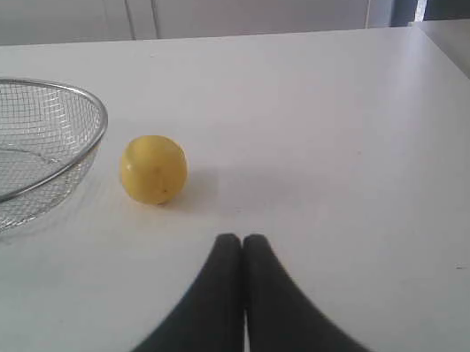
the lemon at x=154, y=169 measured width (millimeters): 55
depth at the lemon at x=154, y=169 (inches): 13.6
